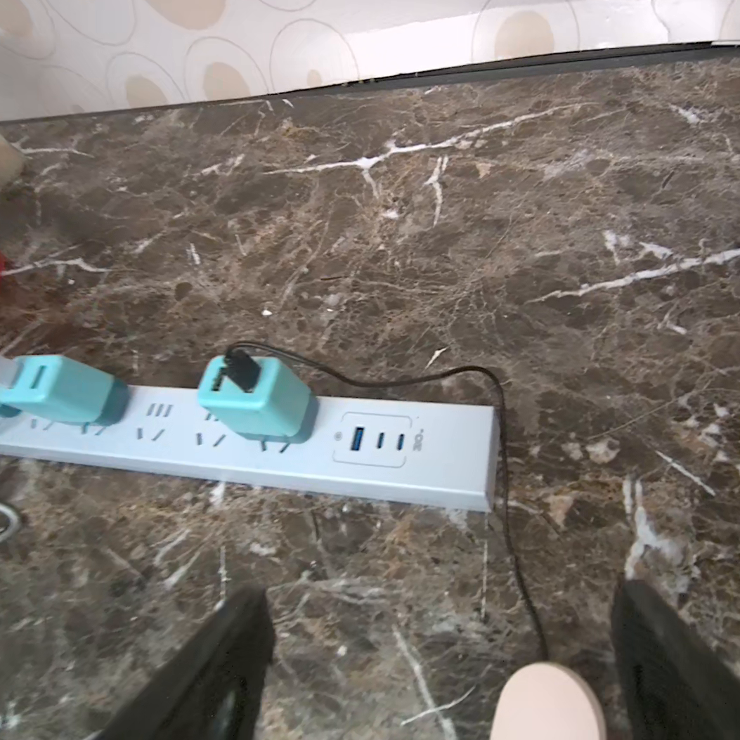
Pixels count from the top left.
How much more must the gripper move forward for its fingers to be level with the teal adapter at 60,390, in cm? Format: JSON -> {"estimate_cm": 15.5}
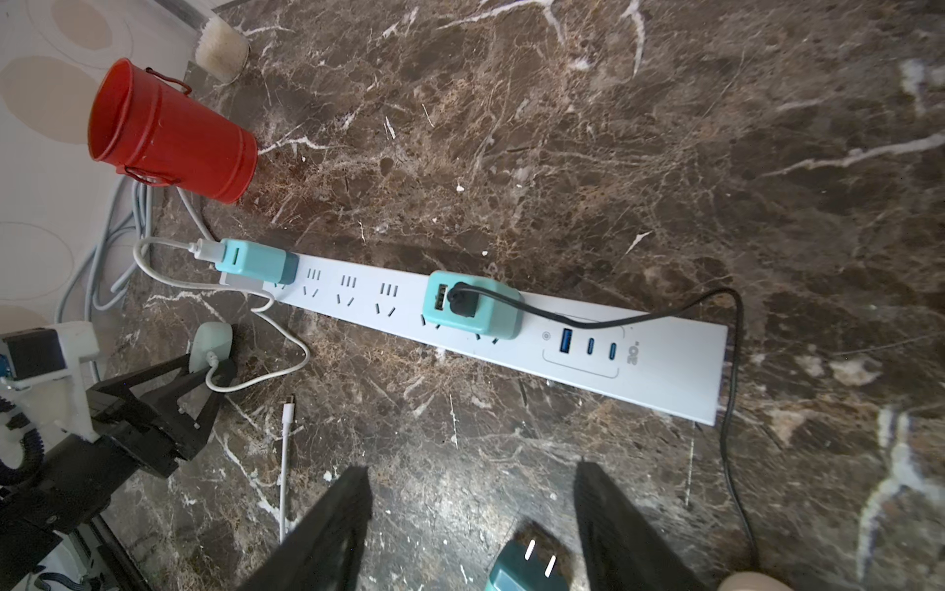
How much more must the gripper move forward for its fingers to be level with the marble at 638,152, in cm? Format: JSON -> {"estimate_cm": 16.2}
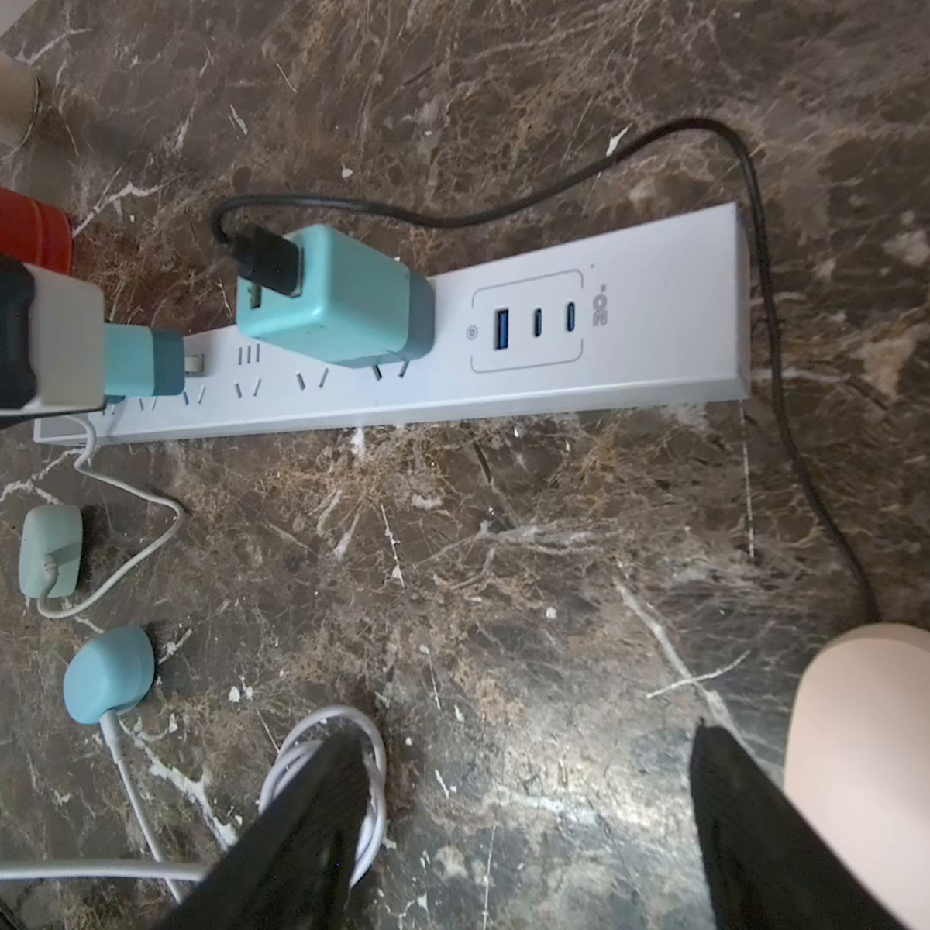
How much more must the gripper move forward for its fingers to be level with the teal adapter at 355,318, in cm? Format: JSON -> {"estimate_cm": 8.6}
